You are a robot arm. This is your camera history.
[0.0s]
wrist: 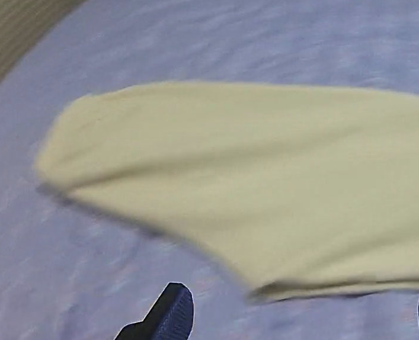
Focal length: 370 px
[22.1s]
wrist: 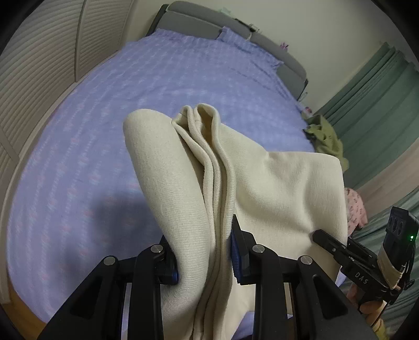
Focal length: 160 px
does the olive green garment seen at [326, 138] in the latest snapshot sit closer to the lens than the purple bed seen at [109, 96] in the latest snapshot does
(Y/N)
N
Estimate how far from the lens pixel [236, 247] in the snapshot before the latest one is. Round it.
About 33 cm
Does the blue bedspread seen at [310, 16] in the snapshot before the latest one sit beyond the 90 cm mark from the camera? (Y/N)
N
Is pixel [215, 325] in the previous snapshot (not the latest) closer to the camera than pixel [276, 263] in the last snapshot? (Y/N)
N
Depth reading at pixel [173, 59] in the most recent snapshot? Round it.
About 68 cm
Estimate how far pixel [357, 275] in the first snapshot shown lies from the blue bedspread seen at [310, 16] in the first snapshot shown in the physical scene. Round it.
About 45 cm
